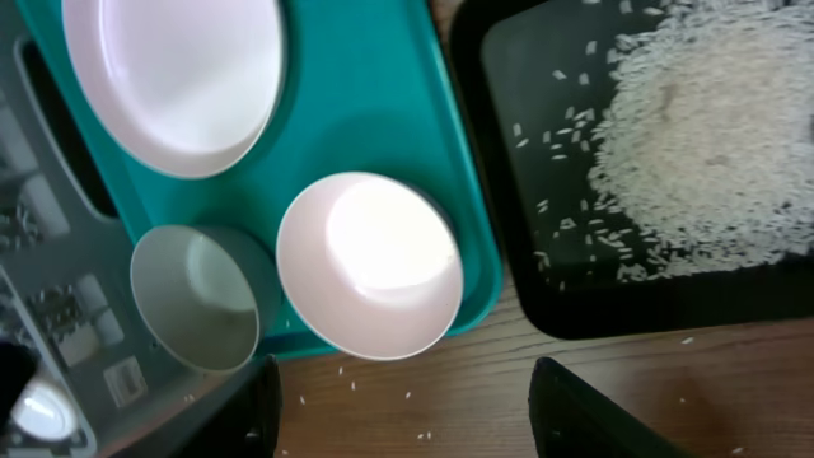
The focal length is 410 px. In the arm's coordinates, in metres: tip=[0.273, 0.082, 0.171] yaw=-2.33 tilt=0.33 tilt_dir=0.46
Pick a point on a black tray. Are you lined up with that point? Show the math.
Black tray: at (513, 36)
Spot straight below the gripper: (490, 205)
Offset right in the picture: about 0.005 m
Offset up in the picture: about 0.093 m
Picture right, in the arm's axes = (cos(yaw), sin(yaw)) = (cos(-2.33), sin(-2.33)) = (-0.688, -0.725)
Picture up, in the arm's axes = (-sin(yaw), cos(yaw)) = (0.725, -0.688)
Move = offset right * picture right + offset up * picture up = 0.005 * (-0.688, -0.725) + 0.093 * (0.725, -0.688) = (0.064, -0.068) m
New position = tip + move = (0.273, 0.082) + (0.064, -0.068) = (0.337, 0.014) m
Length of the move = sqrt(0.064^2 + (-0.068)^2) = 0.093 m
Lined up (within 0.02 m)? 0.093 >= 0.02, so no
